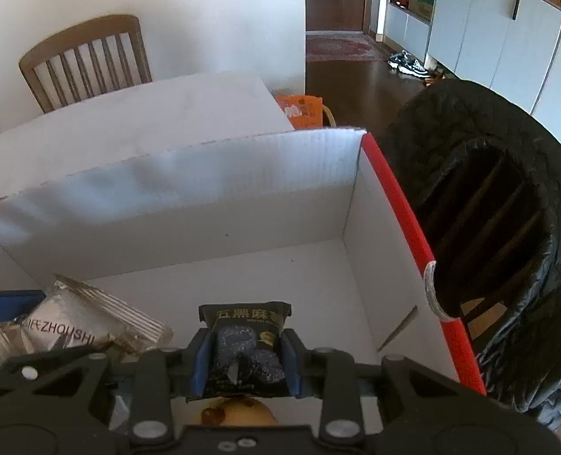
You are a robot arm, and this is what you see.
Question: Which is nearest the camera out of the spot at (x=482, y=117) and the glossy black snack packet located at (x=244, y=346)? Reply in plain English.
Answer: Pretty sure it's the glossy black snack packet located at (x=244, y=346).

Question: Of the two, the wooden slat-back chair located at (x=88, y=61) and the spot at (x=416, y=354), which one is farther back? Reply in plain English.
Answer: The wooden slat-back chair located at (x=88, y=61) is further.

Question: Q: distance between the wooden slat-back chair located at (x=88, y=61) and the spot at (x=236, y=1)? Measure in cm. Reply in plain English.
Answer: My estimate is 53.6 cm.

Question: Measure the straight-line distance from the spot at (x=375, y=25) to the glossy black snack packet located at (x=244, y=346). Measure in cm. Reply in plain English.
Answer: Estimated: 300.1 cm.

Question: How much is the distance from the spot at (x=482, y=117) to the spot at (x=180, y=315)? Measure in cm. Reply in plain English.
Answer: approx 47.2 cm

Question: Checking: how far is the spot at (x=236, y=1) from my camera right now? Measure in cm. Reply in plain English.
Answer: It's about 89.7 cm away.

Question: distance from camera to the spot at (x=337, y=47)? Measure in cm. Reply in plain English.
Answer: The spot at (x=337, y=47) sits about 227.8 cm away.

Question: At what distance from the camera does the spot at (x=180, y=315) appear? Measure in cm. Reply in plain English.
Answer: Roughly 22.8 cm from the viewpoint.

